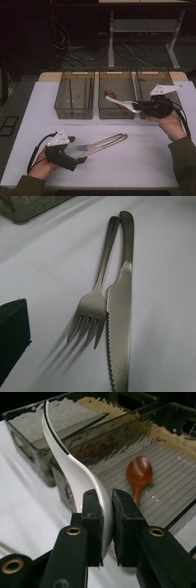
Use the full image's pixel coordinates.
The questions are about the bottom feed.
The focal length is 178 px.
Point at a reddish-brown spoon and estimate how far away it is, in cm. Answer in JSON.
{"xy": [139, 474], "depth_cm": 28.2}
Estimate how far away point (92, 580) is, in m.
0.197
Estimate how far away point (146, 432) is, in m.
0.331
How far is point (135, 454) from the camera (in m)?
0.346
